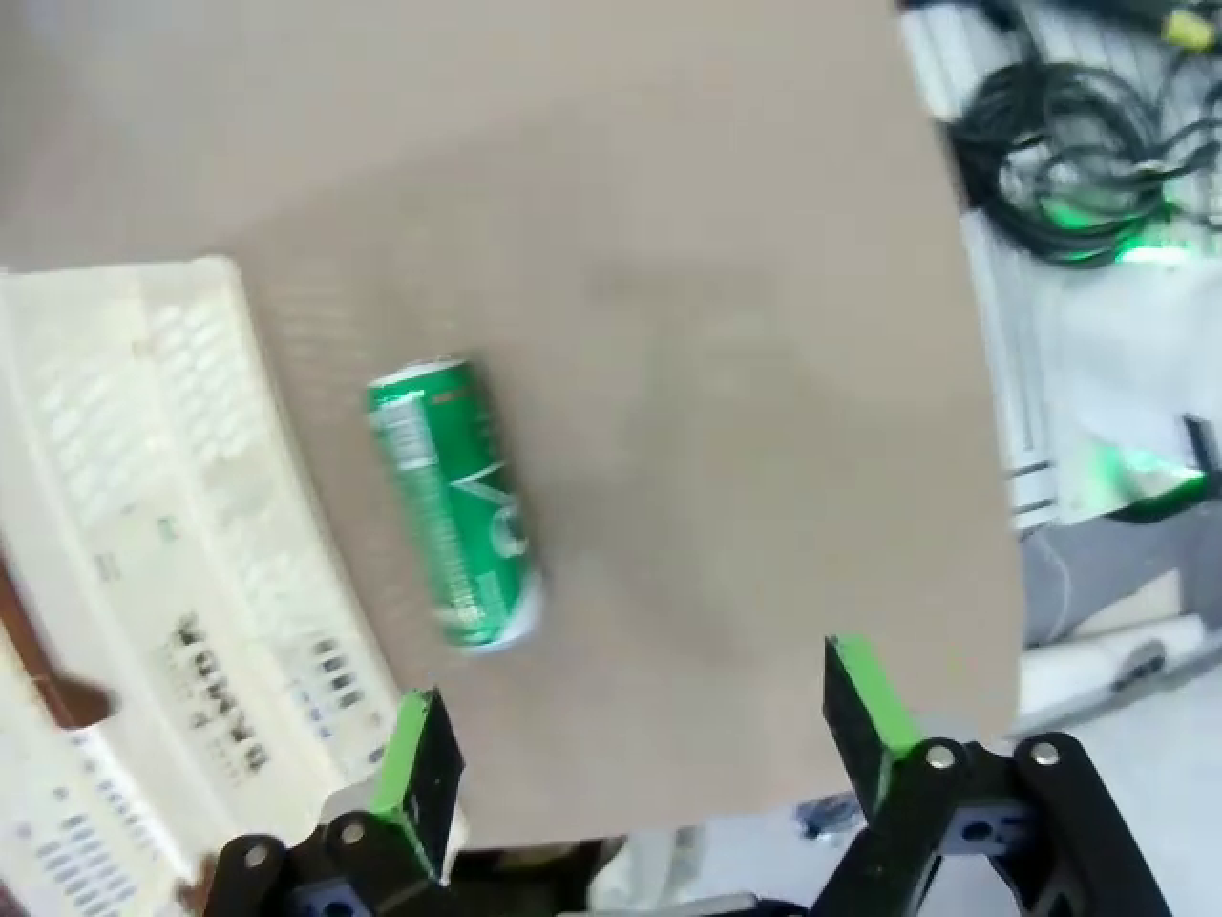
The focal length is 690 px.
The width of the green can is 4.5 cm.
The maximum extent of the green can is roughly 13.0 cm.
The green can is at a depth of 27.5 cm.
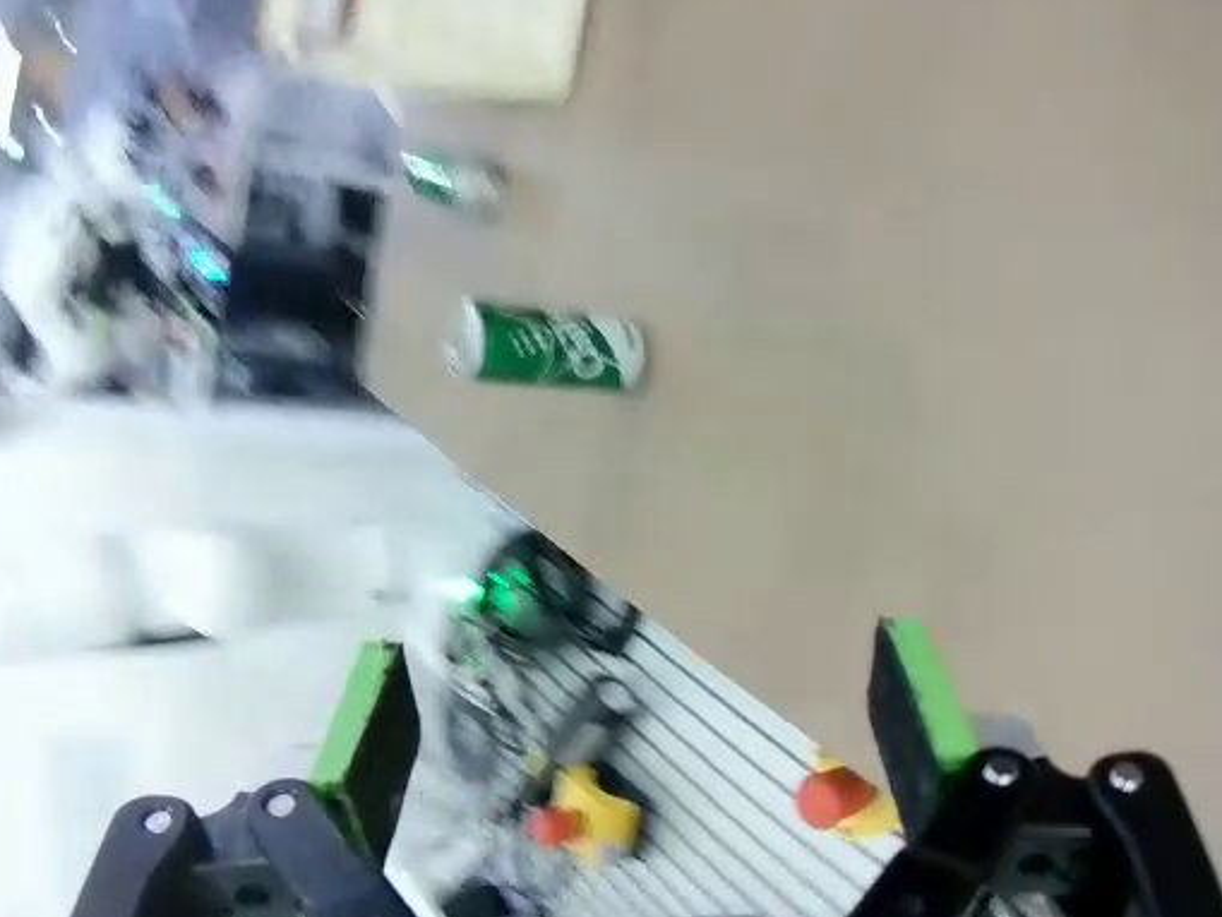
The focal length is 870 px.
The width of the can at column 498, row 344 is 4.7 cm.
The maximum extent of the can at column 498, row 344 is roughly 13.6 cm.
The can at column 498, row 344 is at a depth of 54.2 cm.
